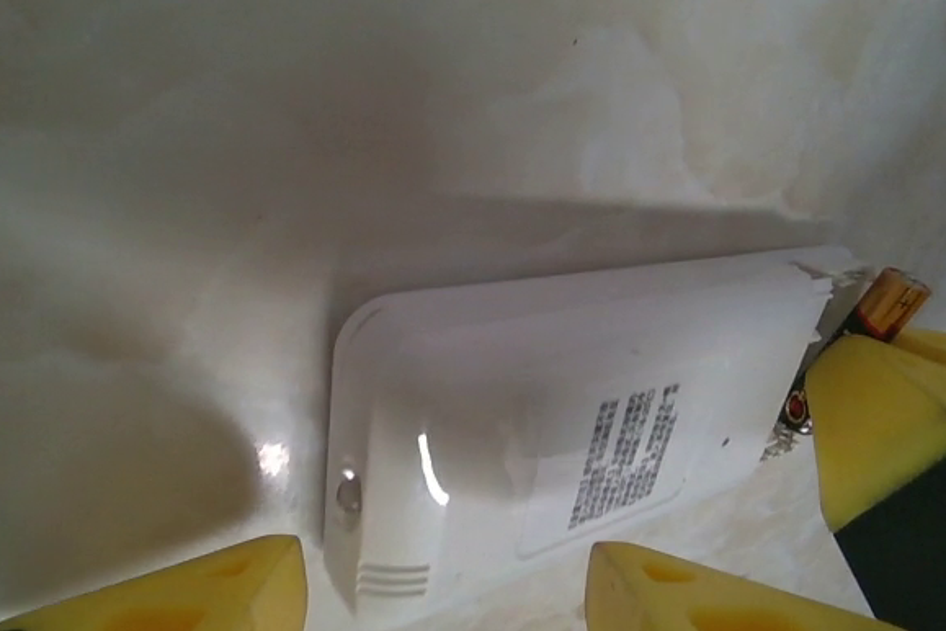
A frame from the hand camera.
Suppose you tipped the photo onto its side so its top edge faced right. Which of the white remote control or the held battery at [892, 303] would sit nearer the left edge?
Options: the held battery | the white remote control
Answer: the white remote control
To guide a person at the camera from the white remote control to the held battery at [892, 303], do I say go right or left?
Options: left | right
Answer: right
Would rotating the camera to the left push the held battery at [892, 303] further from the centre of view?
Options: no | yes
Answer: yes
